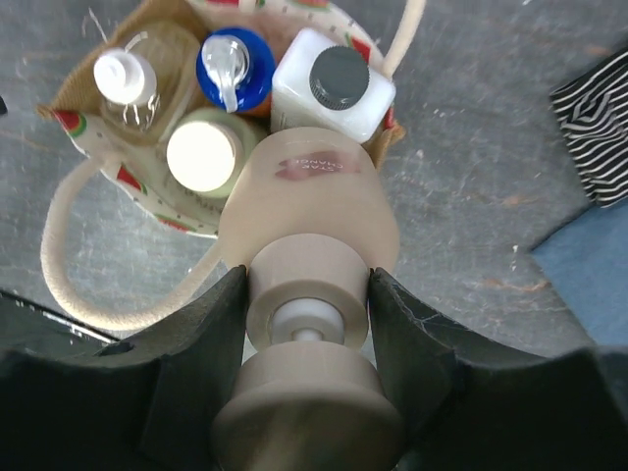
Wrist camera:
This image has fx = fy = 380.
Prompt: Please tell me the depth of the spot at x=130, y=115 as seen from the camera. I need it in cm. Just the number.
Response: 25.6

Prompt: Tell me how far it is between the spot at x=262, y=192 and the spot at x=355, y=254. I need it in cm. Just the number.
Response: 5.1

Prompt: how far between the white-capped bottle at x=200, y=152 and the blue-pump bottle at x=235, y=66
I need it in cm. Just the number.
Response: 6.3

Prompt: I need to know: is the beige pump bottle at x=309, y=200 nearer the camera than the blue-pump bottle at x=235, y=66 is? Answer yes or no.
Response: yes

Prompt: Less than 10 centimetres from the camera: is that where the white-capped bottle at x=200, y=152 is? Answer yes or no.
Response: no

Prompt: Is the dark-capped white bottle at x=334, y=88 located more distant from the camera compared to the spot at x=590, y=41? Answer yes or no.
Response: no

